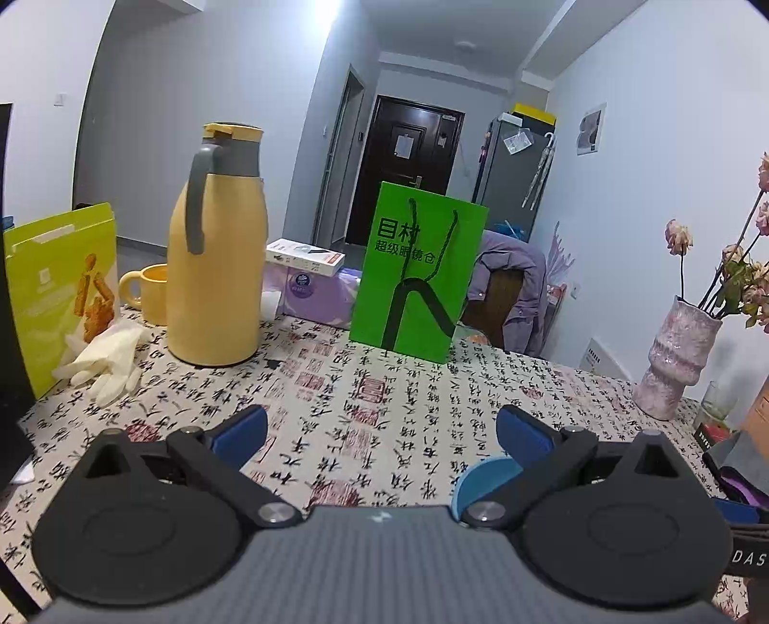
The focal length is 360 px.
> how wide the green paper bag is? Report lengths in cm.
17.6 cm.
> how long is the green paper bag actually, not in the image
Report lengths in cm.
27.5 cm.
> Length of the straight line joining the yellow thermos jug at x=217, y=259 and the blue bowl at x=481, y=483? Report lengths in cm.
38.0 cm.
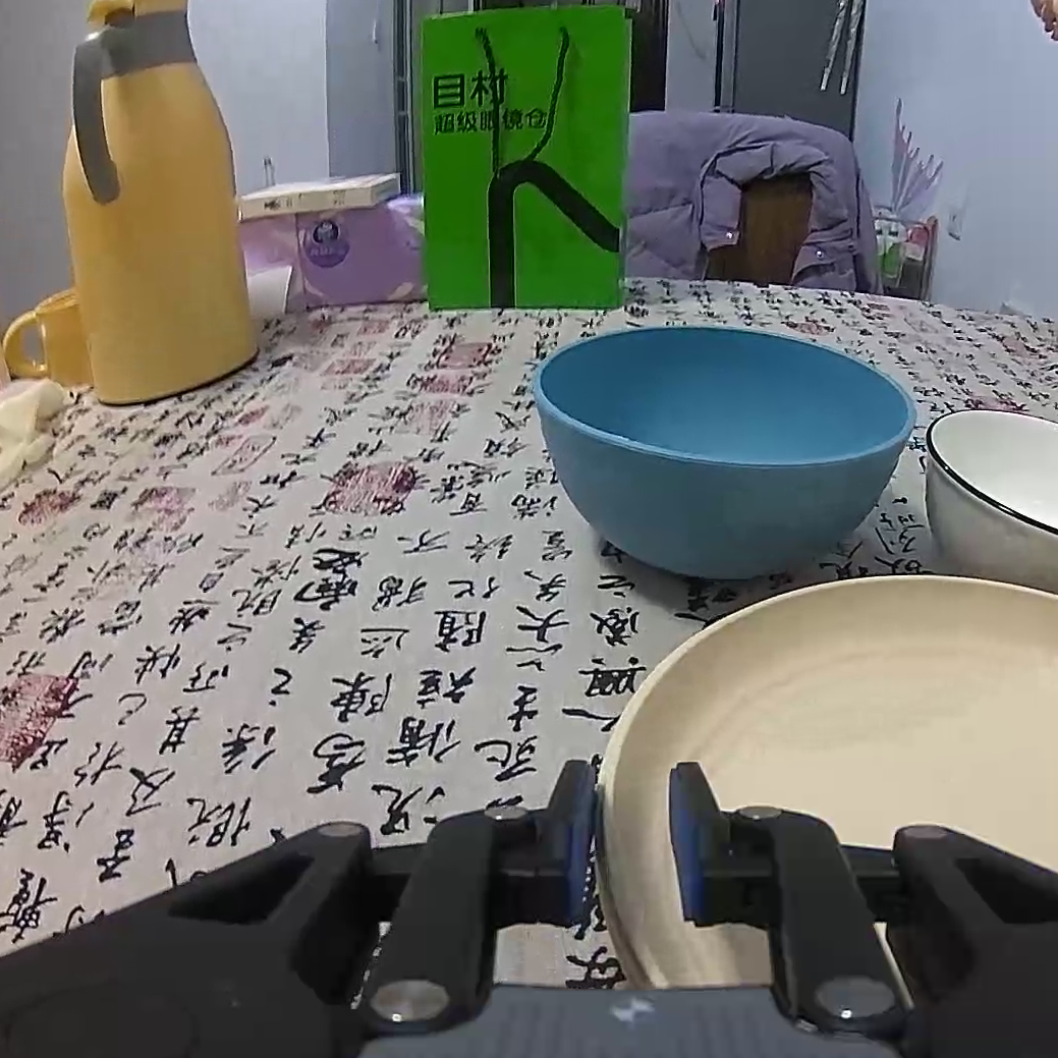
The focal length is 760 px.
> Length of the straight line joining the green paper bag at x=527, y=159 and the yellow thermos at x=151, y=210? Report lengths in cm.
31.0 cm.
